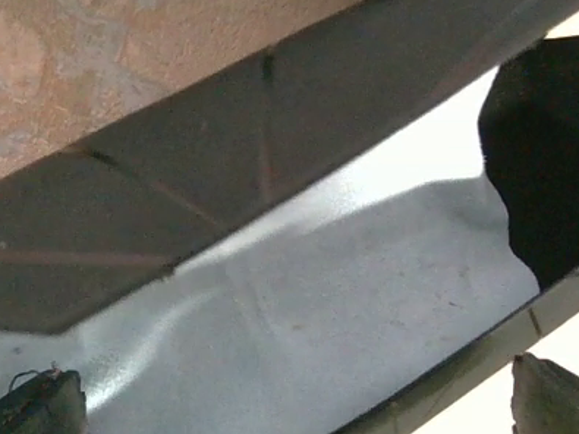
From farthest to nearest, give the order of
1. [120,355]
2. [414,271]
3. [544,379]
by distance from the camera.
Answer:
1. [414,271]
2. [120,355]
3. [544,379]

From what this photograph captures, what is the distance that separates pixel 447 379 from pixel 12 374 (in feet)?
0.253

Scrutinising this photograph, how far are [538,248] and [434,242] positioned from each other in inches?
0.94

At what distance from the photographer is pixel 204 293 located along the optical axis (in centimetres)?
11.3

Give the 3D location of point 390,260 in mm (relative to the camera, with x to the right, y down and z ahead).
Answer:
(23, 10, 129)

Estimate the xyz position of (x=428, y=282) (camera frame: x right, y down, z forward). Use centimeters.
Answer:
(3.2, 1.5, 13.2)

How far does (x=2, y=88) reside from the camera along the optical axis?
0.092 meters

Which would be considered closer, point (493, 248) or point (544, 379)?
point (544, 379)

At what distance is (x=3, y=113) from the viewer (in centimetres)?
9.3

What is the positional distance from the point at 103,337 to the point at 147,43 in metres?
0.053

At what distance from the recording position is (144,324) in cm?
10.8

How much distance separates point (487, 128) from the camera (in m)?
0.132

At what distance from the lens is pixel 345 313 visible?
126 mm

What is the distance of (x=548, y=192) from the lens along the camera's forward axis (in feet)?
0.426

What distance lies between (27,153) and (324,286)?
0.211ft

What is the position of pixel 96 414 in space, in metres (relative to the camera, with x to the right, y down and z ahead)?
(-0.035, 0.036, 0.105)

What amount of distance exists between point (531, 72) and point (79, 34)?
95 mm

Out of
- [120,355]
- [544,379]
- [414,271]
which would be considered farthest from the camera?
[414,271]

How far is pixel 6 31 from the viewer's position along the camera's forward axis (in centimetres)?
9.0

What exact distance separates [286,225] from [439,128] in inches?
1.62

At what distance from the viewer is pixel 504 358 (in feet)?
0.367

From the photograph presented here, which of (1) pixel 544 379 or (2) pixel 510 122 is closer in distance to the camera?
(1) pixel 544 379
